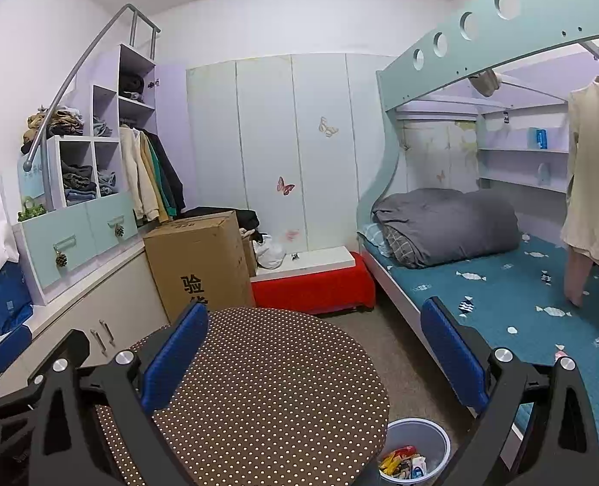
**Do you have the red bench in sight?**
Yes

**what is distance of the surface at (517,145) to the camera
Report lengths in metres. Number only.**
1.31

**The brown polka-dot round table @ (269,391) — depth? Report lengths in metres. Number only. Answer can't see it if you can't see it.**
0.40

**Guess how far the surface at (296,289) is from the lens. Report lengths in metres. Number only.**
1.66

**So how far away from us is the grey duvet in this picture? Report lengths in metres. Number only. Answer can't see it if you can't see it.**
1.30

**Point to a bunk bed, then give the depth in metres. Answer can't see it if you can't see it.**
(506,296), 0.89 meters

